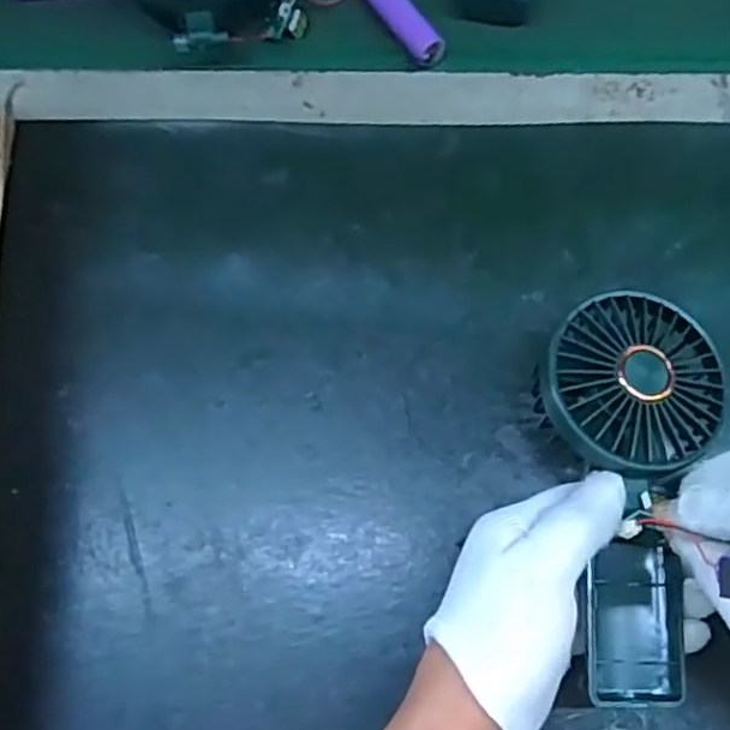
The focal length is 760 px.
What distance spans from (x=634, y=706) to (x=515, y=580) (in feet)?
0.383

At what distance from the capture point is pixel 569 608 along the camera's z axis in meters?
0.282

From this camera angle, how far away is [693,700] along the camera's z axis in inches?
12.99

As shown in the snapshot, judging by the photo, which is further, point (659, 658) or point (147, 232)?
point (147, 232)

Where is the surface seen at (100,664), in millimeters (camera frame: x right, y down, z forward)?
(-127, 148, 380)

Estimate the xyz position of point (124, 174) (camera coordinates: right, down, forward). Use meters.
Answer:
(-0.127, -0.100, 0.451)

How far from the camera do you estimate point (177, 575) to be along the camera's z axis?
0.383 m

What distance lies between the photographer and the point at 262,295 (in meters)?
0.421

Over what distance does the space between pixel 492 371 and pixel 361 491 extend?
9.1 centimetres

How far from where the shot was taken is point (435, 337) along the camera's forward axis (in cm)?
40.1

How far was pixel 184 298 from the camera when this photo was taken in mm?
429

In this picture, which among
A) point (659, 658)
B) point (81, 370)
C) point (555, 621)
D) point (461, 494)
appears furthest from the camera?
point (81, 370)

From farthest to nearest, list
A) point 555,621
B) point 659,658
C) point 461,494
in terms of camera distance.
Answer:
1. point 461,494
2. point 659,658
3. point 555,621

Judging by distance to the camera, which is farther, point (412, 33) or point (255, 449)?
point (412, 33)

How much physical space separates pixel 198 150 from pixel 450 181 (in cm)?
13.9

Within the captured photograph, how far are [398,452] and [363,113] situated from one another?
0.194 metres

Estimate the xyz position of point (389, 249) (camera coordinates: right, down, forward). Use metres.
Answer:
(0.016, -0.060, 0.419)

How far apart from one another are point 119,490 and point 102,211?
0.154m

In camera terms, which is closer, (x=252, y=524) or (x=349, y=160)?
(x=252, y=524)

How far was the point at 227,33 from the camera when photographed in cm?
46.5

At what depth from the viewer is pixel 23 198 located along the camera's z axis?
0.458 metres

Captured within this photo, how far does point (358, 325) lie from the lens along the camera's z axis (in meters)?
0.410

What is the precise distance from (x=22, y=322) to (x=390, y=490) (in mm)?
217
